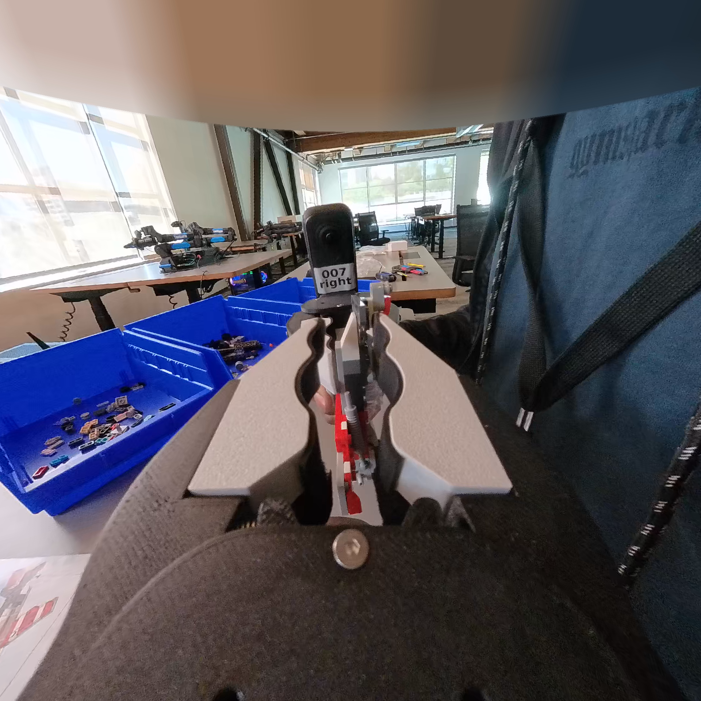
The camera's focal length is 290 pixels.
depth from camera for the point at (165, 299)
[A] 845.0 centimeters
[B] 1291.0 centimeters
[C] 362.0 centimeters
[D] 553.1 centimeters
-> C
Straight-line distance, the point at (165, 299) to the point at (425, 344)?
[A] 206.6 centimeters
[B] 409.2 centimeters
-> B
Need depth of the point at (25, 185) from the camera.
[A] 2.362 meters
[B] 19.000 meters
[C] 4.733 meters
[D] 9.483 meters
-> A
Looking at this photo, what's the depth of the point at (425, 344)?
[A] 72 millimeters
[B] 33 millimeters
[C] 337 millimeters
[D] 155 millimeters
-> C
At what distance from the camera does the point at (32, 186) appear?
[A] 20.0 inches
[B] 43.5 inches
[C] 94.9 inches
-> C
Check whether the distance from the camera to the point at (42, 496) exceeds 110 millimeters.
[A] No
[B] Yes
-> B
